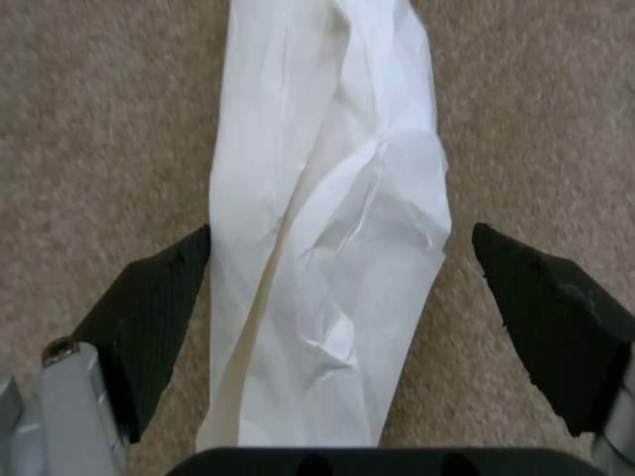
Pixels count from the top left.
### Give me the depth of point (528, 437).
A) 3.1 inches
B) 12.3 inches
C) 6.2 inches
C) 6.2 inches

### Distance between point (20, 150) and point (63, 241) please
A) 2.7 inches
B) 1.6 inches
B) 1.6 inches

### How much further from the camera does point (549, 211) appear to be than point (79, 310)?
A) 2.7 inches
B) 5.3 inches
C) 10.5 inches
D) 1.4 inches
D) 1.4 inches

